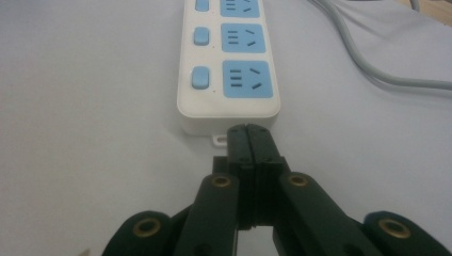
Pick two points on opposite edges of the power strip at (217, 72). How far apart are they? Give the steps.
Real size ~ 7.0 cm
Endpoints: (179, 72), (274, 72)
Apparent size = 274 - 179 = 95 px
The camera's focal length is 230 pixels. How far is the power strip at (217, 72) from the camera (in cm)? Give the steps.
Depth = focal length * real size / apparent size = 230 * 7.0 / 95 = 16.9 cm
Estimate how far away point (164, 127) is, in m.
0.178
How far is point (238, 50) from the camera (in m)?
0.180
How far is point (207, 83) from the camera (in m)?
0.161
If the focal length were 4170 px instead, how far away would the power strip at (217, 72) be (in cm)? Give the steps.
Depth = focal length * real size / apparent size = 4170 * 7.0 / 95 = 307.3 cm
